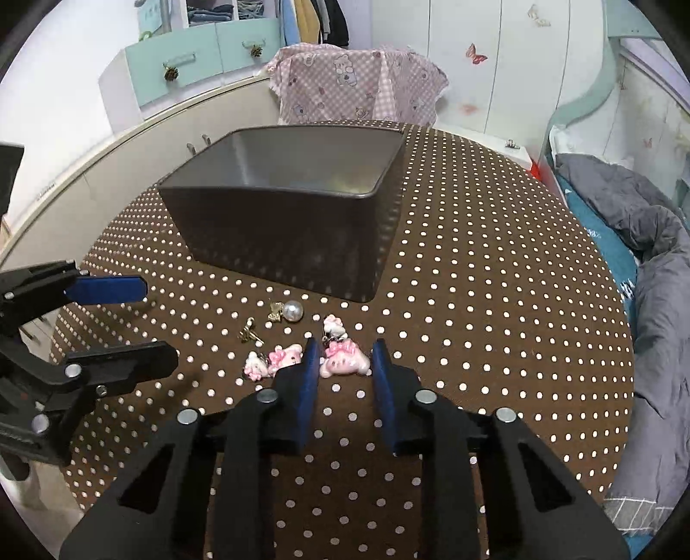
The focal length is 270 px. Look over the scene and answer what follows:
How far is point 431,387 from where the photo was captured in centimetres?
11.3

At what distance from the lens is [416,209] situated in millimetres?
204

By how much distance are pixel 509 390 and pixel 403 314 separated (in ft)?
0.24

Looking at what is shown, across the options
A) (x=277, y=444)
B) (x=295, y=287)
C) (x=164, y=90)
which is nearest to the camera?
(x=277, y=444)

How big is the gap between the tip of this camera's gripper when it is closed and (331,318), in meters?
0.02

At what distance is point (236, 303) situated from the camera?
15.3 cm

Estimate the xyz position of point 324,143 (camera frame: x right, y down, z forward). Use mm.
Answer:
(-14, -101, 177)

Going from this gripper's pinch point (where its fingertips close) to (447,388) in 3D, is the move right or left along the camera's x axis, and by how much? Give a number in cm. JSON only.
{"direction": "right", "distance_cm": 4.8}

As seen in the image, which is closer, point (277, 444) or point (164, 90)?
point (277, 444)

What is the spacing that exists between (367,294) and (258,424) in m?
0.09

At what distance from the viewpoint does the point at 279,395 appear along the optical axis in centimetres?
7.9

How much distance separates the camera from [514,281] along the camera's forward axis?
0.15 metres

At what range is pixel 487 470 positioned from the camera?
0.175 feet

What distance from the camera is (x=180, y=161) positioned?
65.4 centimetres

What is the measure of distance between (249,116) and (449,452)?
1087 millimetres

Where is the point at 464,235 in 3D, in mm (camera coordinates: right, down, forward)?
(89, -33, 182)

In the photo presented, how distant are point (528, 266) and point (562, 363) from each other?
78 millimetres

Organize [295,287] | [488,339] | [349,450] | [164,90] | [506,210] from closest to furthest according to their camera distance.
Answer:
[349,450] → [488,339] → [295,287] → [506,210] → [164,90]

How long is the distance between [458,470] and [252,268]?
150 mm

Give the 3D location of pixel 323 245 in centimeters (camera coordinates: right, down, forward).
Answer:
(-1.0, -1.7, 12.4)

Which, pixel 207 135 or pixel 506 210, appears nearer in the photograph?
pixel 506 210

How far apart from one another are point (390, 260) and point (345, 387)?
0.09 meters

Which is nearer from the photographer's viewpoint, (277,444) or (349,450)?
(277,444)

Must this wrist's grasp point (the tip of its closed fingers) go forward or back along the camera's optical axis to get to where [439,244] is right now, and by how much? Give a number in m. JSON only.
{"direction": "forward", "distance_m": 0.047}

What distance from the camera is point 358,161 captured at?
17.7cm

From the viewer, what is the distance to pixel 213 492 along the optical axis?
8.1cm

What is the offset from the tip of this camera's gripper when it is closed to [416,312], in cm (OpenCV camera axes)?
(3.9, -1.9, 1.3)
